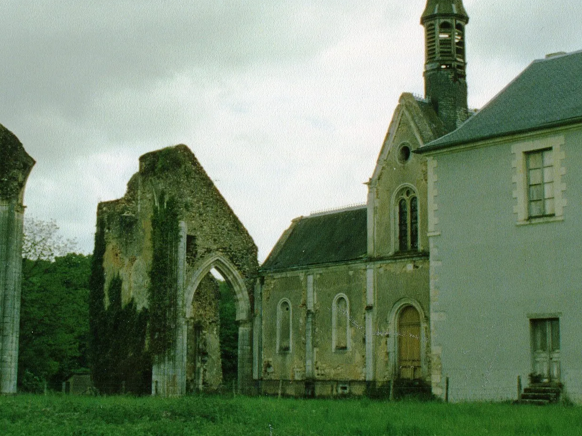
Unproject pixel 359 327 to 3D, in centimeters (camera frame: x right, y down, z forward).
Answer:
(253, 407, 3403)

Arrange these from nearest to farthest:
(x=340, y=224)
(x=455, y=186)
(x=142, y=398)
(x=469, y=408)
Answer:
(x=469, y=408), (x=142, y=398), (x=455, y=186), (x=340, y=224)

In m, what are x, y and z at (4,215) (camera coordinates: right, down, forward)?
(-8.75, -0.08, 27.31)

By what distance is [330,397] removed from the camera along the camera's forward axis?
1136 inches

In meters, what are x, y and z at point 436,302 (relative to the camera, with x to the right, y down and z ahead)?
(4.10, 2.38, 25.76)

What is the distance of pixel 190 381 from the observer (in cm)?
3804

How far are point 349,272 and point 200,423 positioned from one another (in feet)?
69.2

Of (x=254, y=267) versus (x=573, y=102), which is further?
(x=254, y=267)

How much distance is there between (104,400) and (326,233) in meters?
18.8

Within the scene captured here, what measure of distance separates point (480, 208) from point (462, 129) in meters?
2.64

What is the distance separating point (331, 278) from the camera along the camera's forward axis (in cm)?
3563

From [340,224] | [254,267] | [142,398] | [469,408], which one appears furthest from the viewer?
[340,224]

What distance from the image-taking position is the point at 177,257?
29.5 metres

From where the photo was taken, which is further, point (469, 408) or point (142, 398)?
point (142, 398)

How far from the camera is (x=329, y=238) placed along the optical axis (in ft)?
124

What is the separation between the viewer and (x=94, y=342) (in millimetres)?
30421

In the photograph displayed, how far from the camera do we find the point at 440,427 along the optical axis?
1410 centimetres

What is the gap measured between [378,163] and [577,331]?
13380mm

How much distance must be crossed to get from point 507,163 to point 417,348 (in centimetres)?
956

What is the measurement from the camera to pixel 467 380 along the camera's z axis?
24.7m

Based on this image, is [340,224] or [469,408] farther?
[340,224]

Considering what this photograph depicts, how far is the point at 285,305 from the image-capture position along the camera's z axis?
37690 millimetres

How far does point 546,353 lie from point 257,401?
750 cm
